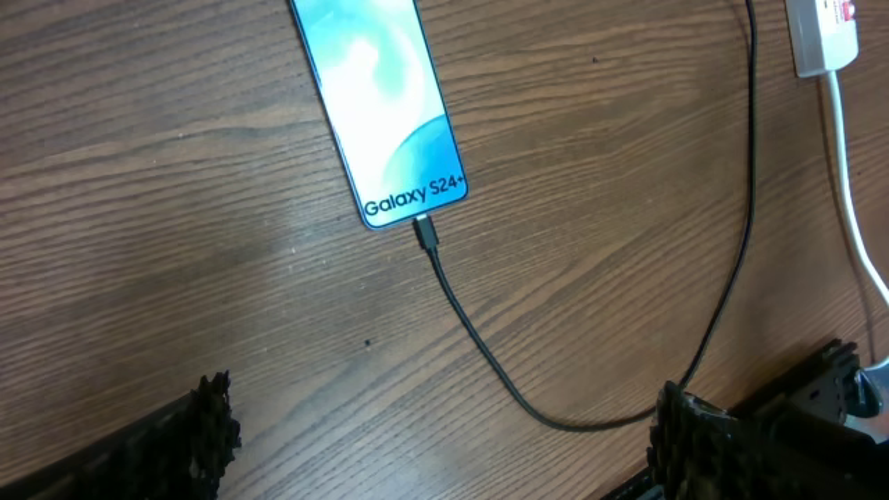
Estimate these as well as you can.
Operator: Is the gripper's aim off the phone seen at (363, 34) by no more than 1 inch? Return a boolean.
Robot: False
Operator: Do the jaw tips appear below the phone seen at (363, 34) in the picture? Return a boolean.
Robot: True
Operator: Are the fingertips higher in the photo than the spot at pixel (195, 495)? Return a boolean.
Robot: True
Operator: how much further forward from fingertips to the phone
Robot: 9 inches
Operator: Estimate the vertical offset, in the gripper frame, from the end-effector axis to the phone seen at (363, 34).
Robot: 3 inches up
